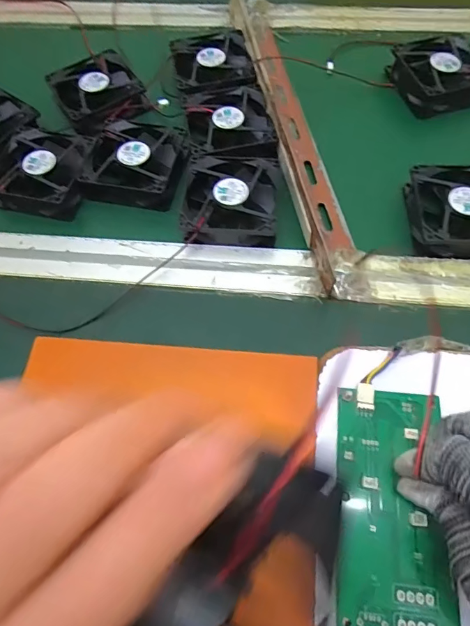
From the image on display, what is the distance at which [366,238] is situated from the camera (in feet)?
1.630

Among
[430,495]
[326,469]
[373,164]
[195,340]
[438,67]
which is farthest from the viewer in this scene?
[373,164]

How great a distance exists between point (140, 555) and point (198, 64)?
0.465 meters

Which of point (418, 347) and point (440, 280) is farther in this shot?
point (440, 280)

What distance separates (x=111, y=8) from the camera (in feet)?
1.714

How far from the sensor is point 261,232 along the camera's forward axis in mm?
349

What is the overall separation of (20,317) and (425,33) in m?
0.512

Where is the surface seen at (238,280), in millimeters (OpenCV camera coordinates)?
(3, -26, 354)

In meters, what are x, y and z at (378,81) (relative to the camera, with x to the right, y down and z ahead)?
(0.149, -0.241, 0.454)

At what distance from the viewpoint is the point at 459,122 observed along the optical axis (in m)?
0.450

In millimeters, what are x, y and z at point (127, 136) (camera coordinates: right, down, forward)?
(-98, -161, 399)

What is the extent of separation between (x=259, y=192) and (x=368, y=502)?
26.2cm

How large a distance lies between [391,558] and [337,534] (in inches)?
1.23

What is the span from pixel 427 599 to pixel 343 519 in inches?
2.25

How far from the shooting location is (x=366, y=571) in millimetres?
245

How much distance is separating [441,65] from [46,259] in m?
0.414

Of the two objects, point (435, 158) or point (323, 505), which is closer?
point (323, 505)

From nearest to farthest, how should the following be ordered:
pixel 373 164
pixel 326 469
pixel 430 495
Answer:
pixel 430 495, pixel 326 469, pixel 373 164

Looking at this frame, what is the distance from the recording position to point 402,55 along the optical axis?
438 millimetres

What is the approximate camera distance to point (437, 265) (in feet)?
1.150

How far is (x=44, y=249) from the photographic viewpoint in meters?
0.377

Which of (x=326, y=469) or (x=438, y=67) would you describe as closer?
(x=326, y=469)

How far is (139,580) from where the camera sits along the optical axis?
0.285 ft
